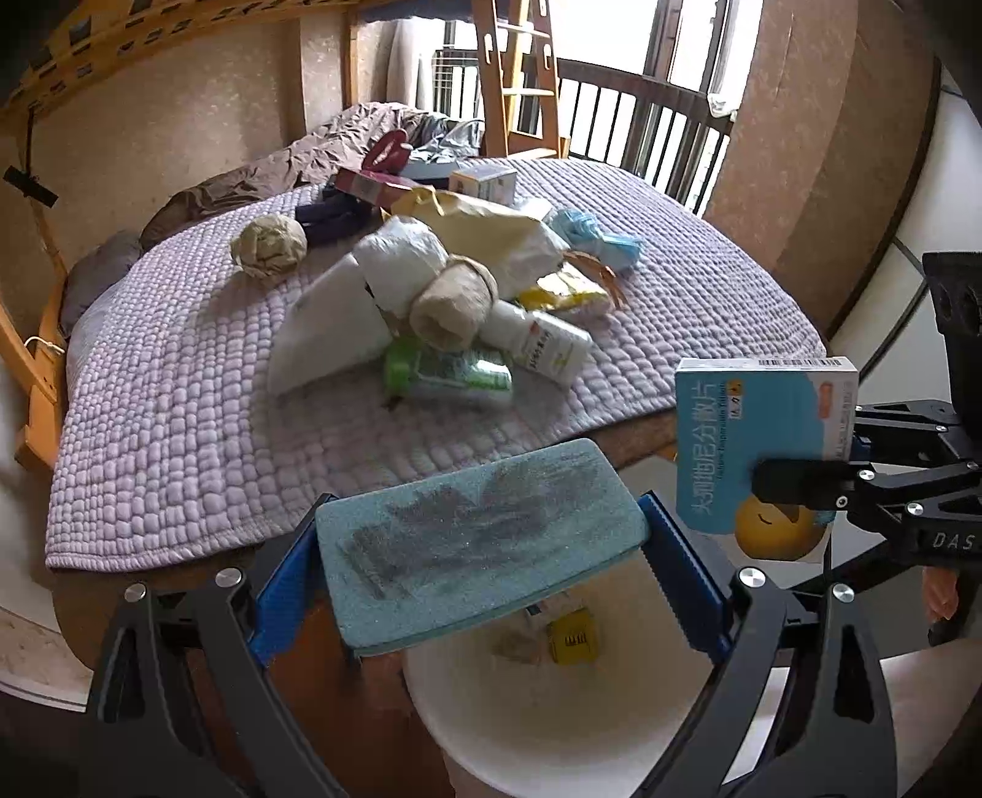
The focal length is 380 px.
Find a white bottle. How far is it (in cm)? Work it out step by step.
Pixel: (550, 347)
Endpoints: (523, 366), (547, 314)
Apparent size = √((547 - 523)² + (366 - 314)²) = 57 px
True size ≈ 2.8 cm
Depth = focal length × true size / apparent size = 380 × 2.8 / 57 = 18.7 cm
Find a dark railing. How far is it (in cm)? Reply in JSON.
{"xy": [598, 98], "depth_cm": 151.7}
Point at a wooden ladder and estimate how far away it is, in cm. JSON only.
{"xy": [499, 117], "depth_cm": 98.7}
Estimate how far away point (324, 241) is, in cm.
26.4
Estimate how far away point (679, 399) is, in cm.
14.2
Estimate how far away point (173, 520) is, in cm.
12.6
